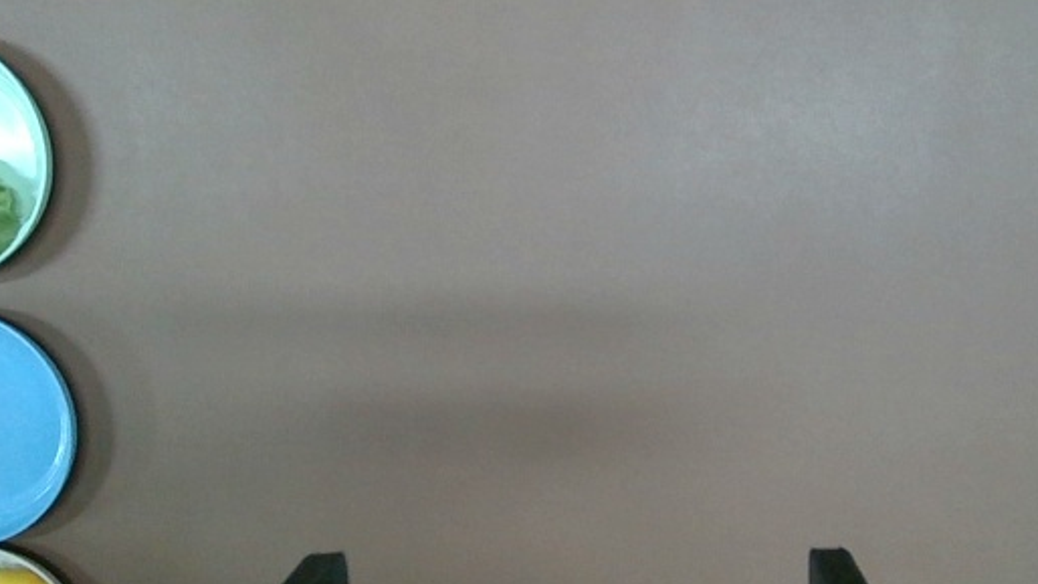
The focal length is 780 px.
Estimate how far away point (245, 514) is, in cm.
64.7
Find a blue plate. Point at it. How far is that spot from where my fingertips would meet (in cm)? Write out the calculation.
Where the fingertips would meet: at (581, 560), depth ~ 16.4 cm
Blue plate: at (29, 415), depth ~ 63.8 cm
Ahead = object depth - fingertip depth = 63.8 - 16.4 = 47.4 cm
Right of the fingertips ~ -48.7 cm
Down from the fingertips ~ 5.5 cm
Total distance = sqrt(ahead**2 + right**2 + down**2) = sqrt(47.4**2 + (-48.7)**2 + 5.5**2) = 68.2 cm
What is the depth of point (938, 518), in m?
0.608
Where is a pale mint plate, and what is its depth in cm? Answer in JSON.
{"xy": [15, 140], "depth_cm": 60.8}
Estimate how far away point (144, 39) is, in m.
0.613
